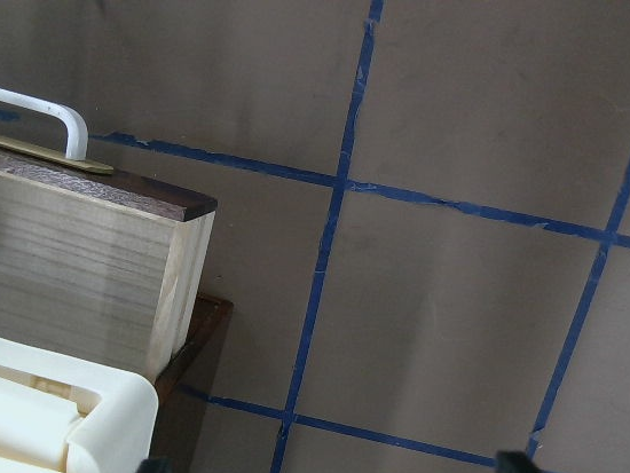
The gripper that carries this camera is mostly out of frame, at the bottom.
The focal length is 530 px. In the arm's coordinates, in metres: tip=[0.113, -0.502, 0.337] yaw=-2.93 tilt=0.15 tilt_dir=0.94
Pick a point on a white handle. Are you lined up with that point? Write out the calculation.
White handle: at (67, 115)
Going straight down, the gripper lands at: (345, 266)
Offset right in the image ≈ -0.169 m
Offset up in the image ≈ 0.125 m
Image right, in the arm's axes = (cos(yaw), sin(yaw)) = (cos(-2.93), sin(-2.93)) = (-0.978, -0.210)
Image up, in the arm's axes = (-sin(yaw), cos(yaw)) = (0.210, -0.978)
Move = offset right * image right + offset up * image up = -0.169 * (-0.978, -0.210) + 0.125 * (0.210, -0.978) = (0.192, -0.087) m
Goal = tip + move = (0.113, -0.502) + (0.192, -0.087) = (0.305, -0.589) m
Distance to move = sqrt(0.192^2 + (-0.087)^2) = 0.211 m
Lined up (within 0.02 m)? 0.211 >= 0.02, so no
